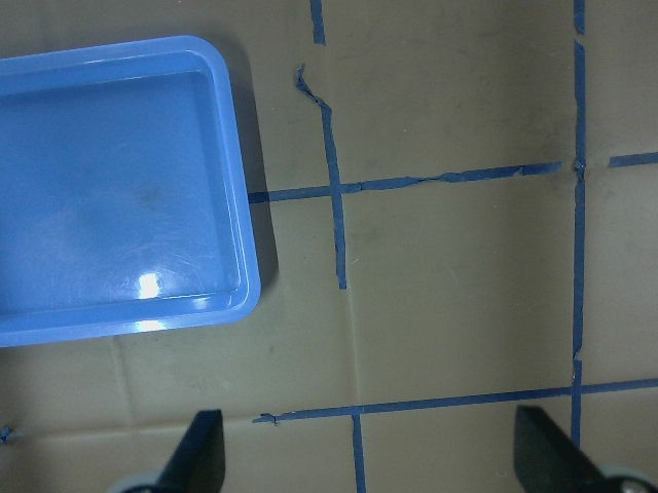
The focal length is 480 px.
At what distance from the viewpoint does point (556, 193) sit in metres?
0.466

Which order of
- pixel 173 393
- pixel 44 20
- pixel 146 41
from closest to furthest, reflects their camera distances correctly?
pixel 146 41 < pixel 44 20 < pixel 173 393

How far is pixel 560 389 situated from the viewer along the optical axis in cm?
51.1

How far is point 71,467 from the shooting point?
1.755 ft

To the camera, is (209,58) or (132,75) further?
(132,75)

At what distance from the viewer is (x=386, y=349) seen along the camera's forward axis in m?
0.502

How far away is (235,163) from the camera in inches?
17.02

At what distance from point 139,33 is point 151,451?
0.434 meters

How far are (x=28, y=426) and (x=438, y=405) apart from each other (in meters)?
0.451

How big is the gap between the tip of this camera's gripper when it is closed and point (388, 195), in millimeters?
328

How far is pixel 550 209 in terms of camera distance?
46.9cm

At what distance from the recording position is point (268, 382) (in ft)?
1.675

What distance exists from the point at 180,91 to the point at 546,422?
42.2 centimetres

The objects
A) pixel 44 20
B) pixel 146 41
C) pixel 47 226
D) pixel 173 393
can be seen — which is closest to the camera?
pixel 146 41

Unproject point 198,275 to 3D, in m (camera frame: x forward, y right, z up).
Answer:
(0.486, -0.134, -0.030)

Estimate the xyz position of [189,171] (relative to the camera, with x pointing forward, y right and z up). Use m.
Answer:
(0.463, -0.137, 0.073)

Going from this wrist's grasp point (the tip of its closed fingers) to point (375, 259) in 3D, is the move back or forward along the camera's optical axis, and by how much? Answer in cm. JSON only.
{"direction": "forward", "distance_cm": 32.1}

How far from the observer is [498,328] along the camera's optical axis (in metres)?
0.496

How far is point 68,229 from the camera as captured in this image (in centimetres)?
47.6

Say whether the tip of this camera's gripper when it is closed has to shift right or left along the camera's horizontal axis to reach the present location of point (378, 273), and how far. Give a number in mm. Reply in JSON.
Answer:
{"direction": "right", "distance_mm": 36}

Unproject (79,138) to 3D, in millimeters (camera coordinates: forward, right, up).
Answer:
(457, -241, 104)

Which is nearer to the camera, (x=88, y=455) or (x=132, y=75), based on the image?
(x=132, y=75)

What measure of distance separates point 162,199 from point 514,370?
1.318ft

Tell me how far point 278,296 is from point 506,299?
0.233 metres

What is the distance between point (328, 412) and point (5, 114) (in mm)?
438

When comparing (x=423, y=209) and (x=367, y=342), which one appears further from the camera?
(x=367, y=342)

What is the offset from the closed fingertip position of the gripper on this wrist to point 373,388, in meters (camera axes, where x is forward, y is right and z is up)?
(0.351, 0.034, -0.095)
